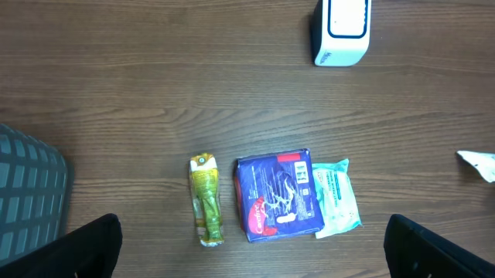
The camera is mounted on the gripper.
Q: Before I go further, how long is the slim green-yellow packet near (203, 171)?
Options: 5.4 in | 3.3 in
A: 5.4 in
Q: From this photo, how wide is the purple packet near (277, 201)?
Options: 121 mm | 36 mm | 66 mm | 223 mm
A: 121 mm
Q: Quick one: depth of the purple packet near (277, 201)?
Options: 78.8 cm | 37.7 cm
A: 37.7 cm
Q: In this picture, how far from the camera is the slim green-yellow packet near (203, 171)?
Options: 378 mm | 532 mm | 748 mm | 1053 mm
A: 378 mm
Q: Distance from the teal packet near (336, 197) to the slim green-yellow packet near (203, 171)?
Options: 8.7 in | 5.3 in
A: 8.7 in
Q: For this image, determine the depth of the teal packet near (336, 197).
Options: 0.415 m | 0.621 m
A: 0.415 m
